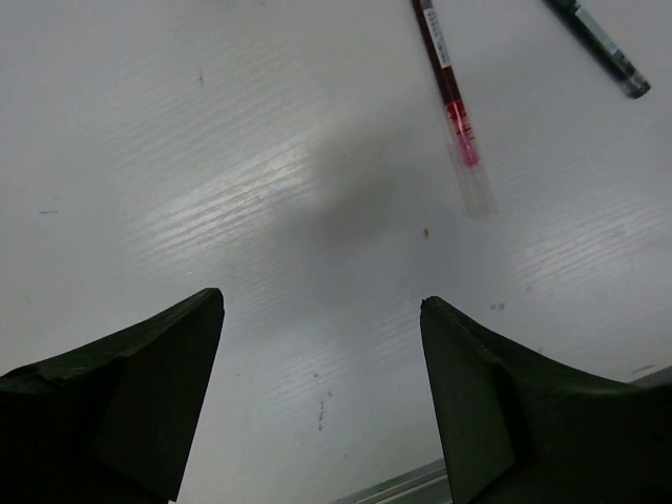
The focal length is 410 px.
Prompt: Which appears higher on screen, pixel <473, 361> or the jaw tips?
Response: The jaw tips

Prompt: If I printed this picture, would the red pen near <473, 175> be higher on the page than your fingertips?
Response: Yes

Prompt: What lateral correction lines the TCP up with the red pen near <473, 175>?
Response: Right 8 cm

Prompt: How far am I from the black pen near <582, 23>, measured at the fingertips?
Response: 20 cm

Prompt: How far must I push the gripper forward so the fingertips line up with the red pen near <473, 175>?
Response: 10 cm

